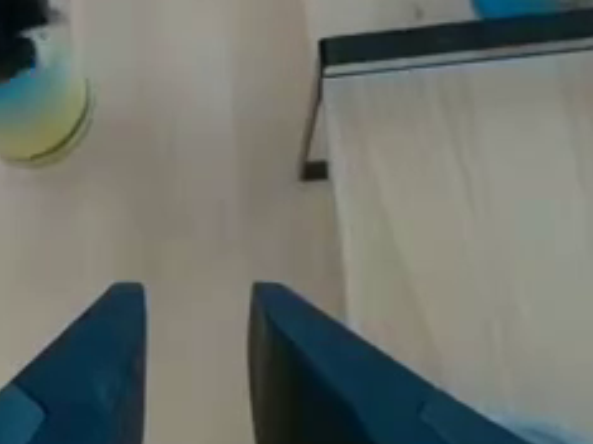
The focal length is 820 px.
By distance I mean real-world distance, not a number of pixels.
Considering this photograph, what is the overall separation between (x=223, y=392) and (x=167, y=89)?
0.588 feet

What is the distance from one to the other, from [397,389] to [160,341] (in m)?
0.392

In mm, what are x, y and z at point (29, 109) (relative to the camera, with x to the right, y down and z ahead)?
(-128, -54, 375)

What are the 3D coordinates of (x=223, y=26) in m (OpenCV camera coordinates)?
(-0.045, -0.119, 0.495)

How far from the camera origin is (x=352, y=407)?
74mm

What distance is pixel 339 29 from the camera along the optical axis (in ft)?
1.633

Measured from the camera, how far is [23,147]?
0.404m

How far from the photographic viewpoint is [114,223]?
469 mm

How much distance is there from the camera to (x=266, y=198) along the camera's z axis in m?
0.477

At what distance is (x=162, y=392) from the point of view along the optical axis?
0.452 meters

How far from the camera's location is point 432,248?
1.061ft

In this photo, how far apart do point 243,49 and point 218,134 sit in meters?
0.056

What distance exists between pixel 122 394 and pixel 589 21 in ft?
0.904

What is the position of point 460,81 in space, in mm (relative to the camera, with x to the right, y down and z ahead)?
(61, -55, 334)

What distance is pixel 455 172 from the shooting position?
12.95 inches

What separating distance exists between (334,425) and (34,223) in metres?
0.421

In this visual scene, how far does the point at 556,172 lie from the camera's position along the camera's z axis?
33.1 cm

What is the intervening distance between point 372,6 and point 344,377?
0.447 m
